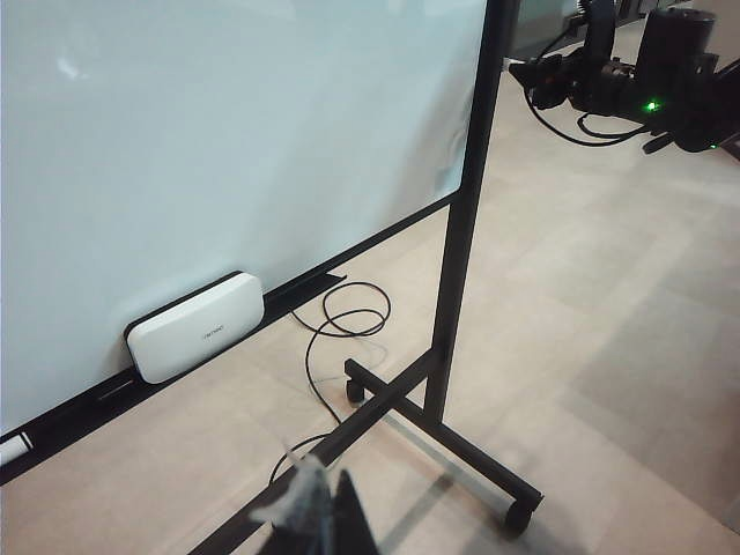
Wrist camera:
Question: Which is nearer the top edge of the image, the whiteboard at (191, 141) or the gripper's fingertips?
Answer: The whiteboard at (191, 141).

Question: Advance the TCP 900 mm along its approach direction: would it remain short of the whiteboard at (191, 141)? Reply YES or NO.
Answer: NO.

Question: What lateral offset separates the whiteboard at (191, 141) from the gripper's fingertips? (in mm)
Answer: left: 147

